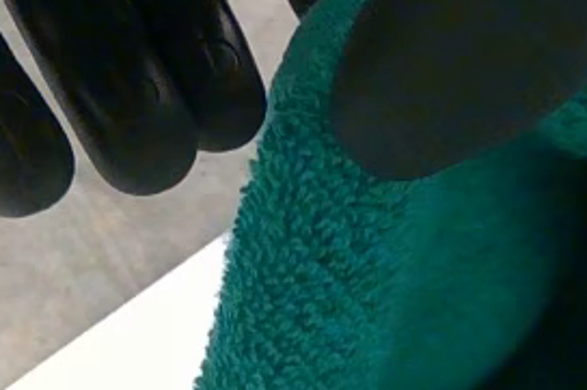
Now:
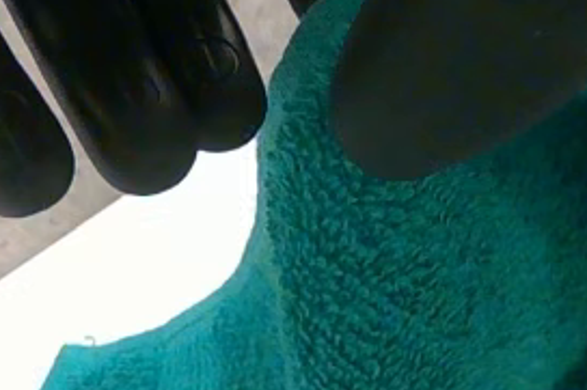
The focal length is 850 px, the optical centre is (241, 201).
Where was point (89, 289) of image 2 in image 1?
out of view
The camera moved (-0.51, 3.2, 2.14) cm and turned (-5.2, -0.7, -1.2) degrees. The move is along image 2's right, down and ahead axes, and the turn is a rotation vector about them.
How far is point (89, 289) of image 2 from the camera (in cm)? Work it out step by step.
Match in image 1: out of view, so can't triangulate
Estimated depth ≈ 59.0 cm
